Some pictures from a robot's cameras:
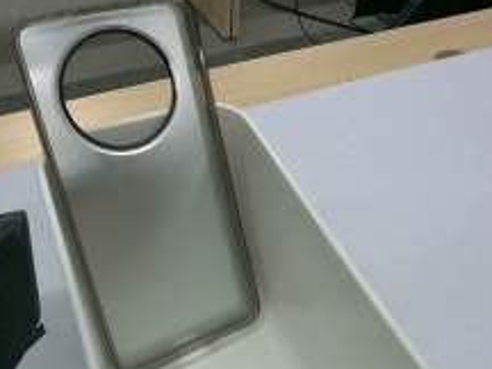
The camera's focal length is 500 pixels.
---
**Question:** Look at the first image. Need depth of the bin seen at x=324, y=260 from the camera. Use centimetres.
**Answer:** 19.2

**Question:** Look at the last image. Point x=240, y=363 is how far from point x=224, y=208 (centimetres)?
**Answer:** 7.8

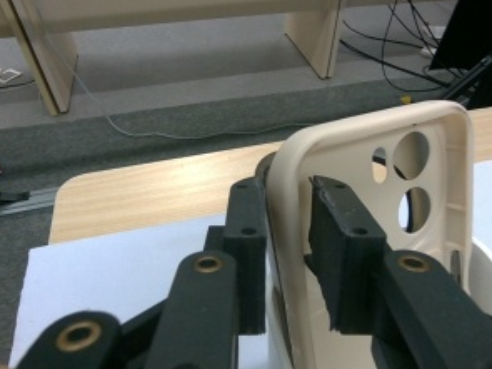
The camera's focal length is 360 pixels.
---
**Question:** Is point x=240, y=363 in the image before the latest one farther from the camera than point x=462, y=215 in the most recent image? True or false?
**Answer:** true

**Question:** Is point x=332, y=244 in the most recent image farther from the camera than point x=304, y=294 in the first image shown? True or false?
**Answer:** false

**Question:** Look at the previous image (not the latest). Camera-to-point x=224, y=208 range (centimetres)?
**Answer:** 24.7

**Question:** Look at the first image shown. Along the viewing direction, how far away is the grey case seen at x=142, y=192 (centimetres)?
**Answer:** 22.8

